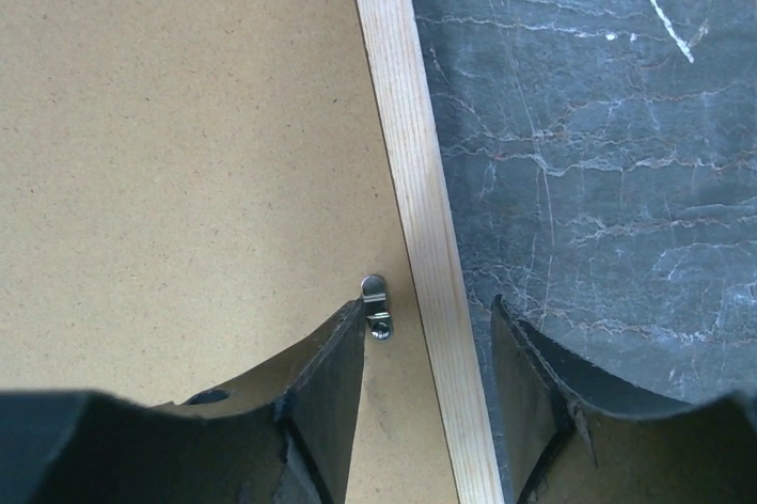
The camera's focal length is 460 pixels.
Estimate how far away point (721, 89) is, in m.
0.15
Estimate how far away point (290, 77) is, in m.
0.14
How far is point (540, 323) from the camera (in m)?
0.16
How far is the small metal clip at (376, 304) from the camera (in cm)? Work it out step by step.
Physical span ≈ 2.3 cm
Edge pixels: (371, 274), (382, 340)
Span in pixels = √((382 - 371)² + (340 - 274)²) = 67 px
Distance = focal length × physical span / span in pixels = 460 × 2.3 / 67 = 15.8 cm
